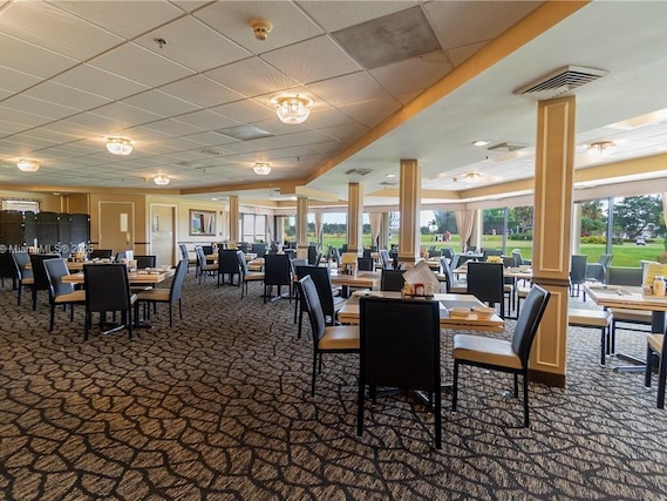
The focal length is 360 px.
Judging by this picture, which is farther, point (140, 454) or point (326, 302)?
point (326, 302)

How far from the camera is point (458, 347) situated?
9.10ft

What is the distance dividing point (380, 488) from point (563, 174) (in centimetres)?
296

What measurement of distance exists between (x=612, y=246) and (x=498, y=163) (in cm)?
408

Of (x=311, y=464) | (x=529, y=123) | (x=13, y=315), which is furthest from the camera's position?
(x=13, y=315)

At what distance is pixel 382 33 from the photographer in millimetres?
2575

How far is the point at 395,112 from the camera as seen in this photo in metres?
4.25

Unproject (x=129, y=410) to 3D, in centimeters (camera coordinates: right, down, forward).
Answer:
(-152, 119, 264)

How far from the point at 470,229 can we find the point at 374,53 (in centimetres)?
1189

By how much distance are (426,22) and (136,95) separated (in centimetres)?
294

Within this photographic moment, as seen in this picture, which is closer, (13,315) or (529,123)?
(529,123)

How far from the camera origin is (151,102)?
3888 mm

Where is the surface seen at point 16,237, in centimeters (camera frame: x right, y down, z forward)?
(-921, -38, 1014)

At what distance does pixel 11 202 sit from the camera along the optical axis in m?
11.0

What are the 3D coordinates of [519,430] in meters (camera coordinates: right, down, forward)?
(1.27, 1.23, 2.55)

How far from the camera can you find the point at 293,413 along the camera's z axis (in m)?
2.67

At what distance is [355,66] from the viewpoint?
10.1ft

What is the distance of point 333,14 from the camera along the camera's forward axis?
232 cm

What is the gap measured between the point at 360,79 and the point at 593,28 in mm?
1738

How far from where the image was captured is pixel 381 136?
15.3 ft

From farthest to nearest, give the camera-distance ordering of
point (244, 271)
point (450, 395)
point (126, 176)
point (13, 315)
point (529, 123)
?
point (126, 176)
point (244, 271)
point (13, 315)
point (529, 123)
point (450, 395)

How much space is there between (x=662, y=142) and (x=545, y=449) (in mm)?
6131
